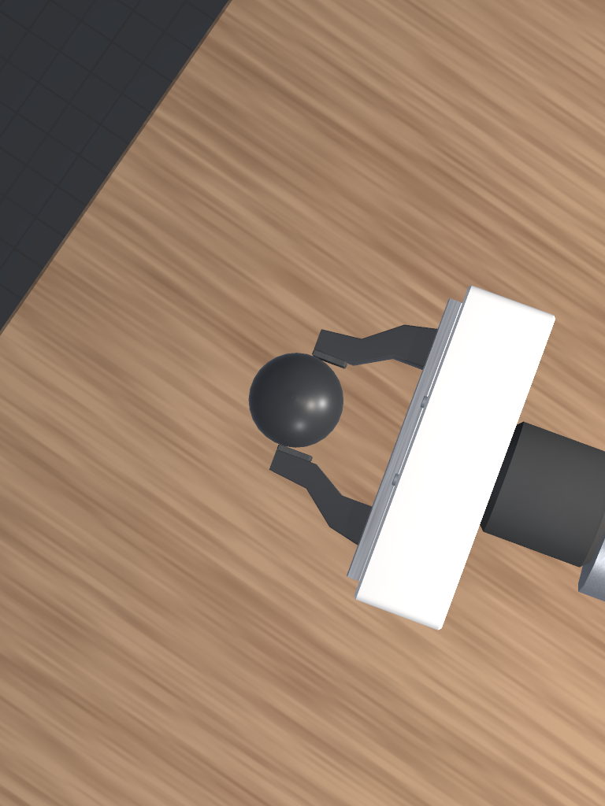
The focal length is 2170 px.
The spot at pixel (421, 9) is at a depth of 1.210 m.
The distance from the camera to the ball seen at (295, 400) is 0.888 m.
Between the spot at pixel (480, 774) and the spot at pixel (448, 391), the greater distance from the camera belongs to the spot at pixel (480, 774).
Looking through the camera, the spot at pixel (389, 526) is about 0.880 m away.
The depth of the spot at pixel (376, 382) is 1.201 m.
The real-world distance between the spot at pixel (376, 382) and the spot at pixel (448, 391) is approximately 0.319 m.
From the look of it, the spot at pixel (323, 484) is 0.898 m from the camera.
The depth of the spot at pixel (314, 386) is 0.891 m.
